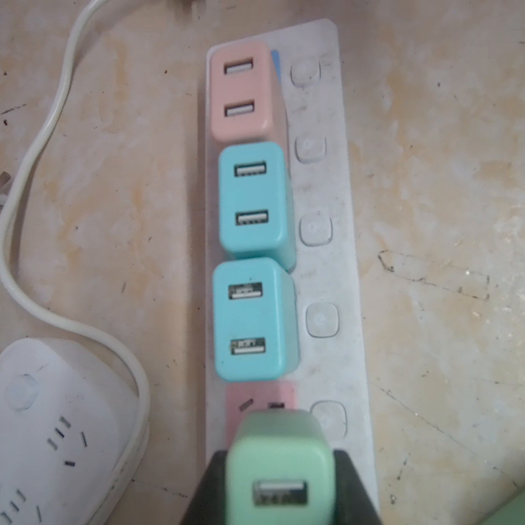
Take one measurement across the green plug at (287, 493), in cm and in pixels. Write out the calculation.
Physical span ≈ 2.5 cm
Edge pixels: (225, 493), (335, 493)
Span in the image = 335 - 225 = 110 px
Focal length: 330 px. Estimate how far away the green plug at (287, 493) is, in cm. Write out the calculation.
Depth = focal length · physical span / span in the image = 330 · 2.5 / 110 = 7.5 cm
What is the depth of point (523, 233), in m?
0.168
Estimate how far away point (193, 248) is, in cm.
20.7
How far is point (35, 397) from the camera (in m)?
0.177
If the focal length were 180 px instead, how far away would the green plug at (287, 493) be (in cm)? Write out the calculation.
Depth = focal length · physical span / span in the image = 180 · 2.5 / 110 = 4.1 cm
